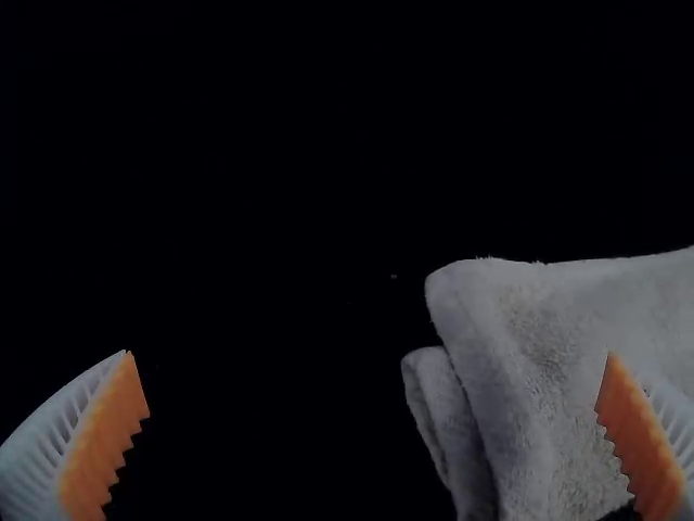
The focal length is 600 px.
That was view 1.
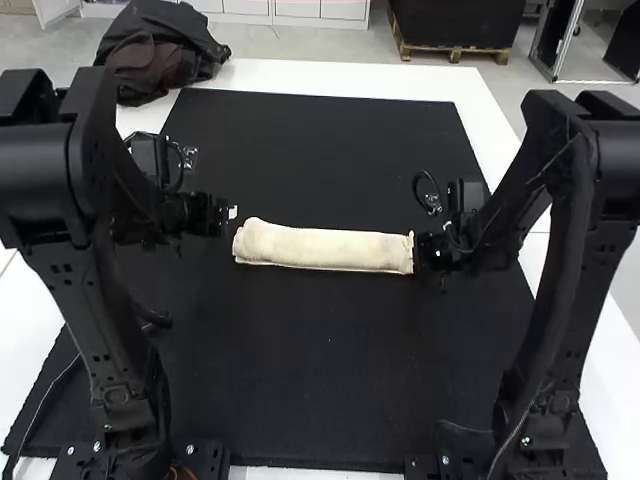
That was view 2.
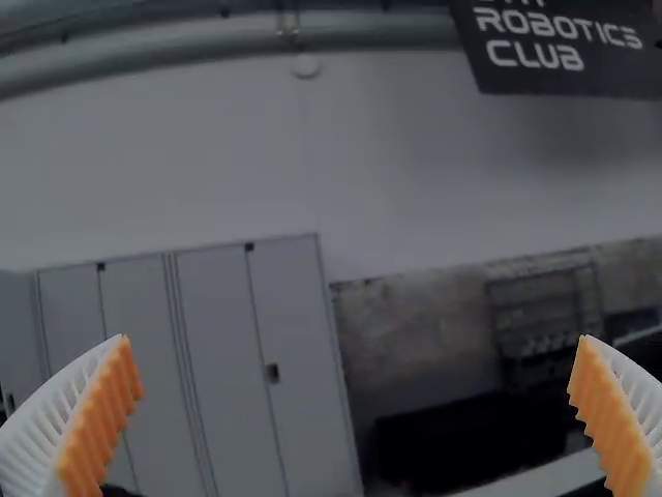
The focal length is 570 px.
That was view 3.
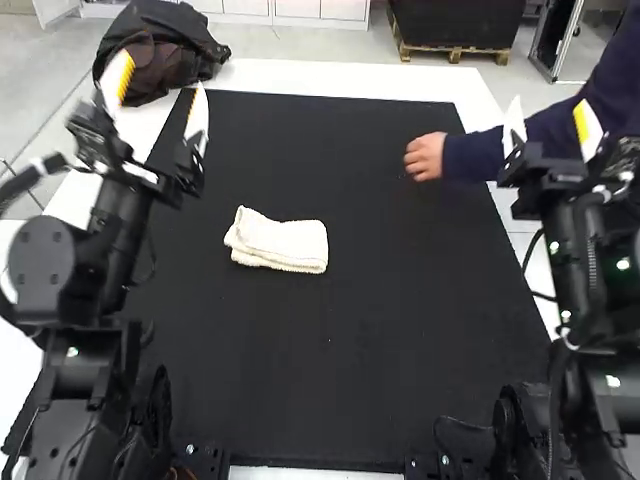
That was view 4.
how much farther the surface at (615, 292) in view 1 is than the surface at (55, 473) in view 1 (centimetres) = 11.7
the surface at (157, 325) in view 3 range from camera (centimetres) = 121.3
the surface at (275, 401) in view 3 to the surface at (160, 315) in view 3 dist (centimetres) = 32.6
